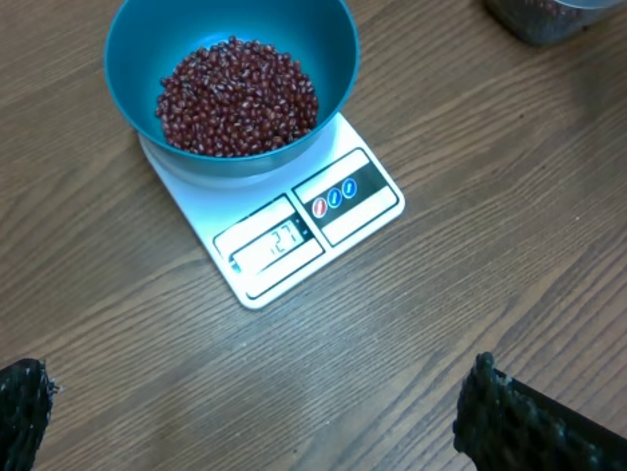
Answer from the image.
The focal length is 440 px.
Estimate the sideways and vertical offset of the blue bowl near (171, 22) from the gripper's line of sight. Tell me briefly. Roughly 0.067 meters left and 0.070 meters up.
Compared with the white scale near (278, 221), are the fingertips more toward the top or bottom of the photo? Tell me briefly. The fingertips are nearer the bottom of the photo than the white scale near (278, 221).
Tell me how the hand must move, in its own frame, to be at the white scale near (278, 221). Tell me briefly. Move 0.014 meters right, 0.068 meters down and 0.232 meters forward.
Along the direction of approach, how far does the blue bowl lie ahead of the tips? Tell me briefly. Estimated 0.290 meters.
